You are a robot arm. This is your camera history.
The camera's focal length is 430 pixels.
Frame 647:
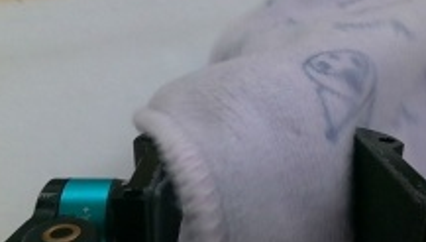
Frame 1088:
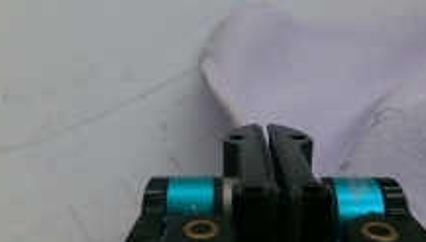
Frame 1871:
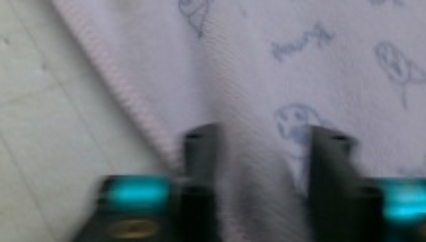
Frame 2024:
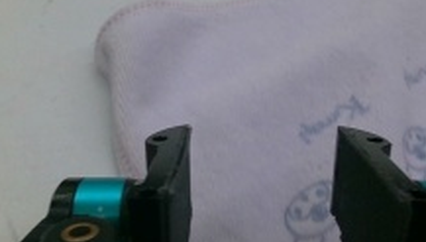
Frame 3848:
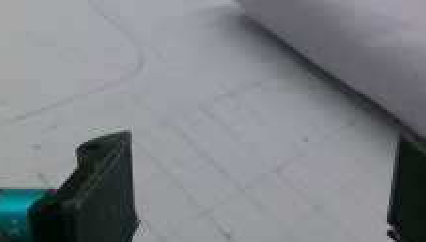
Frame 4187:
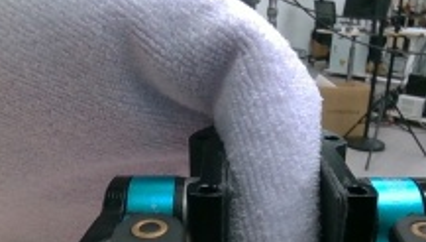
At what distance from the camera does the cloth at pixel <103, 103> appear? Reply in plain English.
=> From the viewpoint of this photo, the cloth at pixel <103, 103> is 98 mm away.
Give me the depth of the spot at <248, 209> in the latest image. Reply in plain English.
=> The picture puts the spot at <248, 209> in the latest image at a depth of 83 mm.
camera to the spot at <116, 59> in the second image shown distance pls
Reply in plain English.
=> Measured from the camera, the spot at <116, 59> in the second image shown is 189 mm away.
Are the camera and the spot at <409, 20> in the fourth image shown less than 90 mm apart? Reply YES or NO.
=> NO
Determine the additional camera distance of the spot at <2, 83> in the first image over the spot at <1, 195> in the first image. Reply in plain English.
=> The offset in depth of the spot at <2, 83> in the first image relative to the spot at <1, 195> in the first image is 50 mm.
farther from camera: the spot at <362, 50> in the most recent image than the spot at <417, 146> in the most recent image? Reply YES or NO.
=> YES
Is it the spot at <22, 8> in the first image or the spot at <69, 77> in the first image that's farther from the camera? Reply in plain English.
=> Comparing the spot at <22, 8> in the first image with the spot at <69, 77> in the first image, the object at greater depth is the spot at <22, 8> in the first image.
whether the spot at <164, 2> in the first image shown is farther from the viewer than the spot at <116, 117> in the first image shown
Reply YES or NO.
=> YES
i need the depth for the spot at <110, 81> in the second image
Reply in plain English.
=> Looking through the camera, the spot at <110, 81> in the second image is about 181 mm away.
